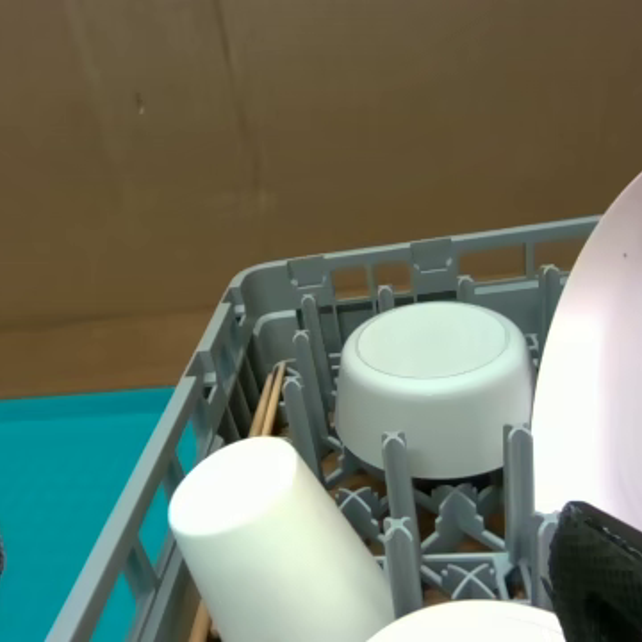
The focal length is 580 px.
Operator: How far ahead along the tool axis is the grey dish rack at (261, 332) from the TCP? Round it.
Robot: ~0.34 meters
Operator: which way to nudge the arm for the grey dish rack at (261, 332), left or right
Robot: left
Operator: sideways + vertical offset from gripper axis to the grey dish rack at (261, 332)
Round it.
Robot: 0.01 meters left, 0.13 meters down
